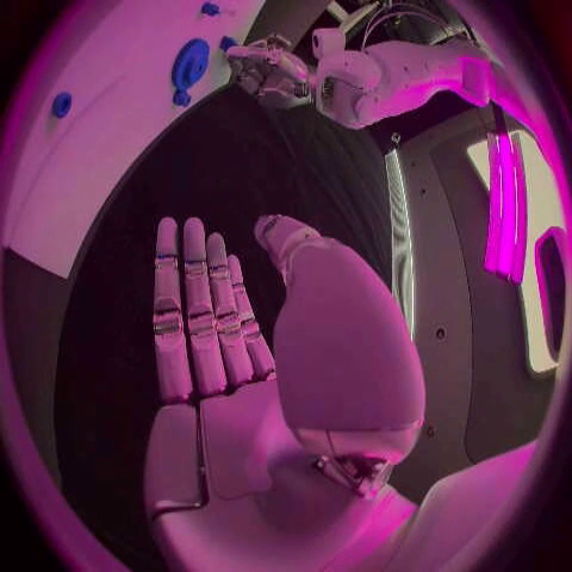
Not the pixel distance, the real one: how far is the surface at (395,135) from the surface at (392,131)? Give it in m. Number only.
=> 0.05
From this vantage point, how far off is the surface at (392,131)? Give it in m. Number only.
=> 1.60
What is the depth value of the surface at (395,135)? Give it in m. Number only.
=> 1.60
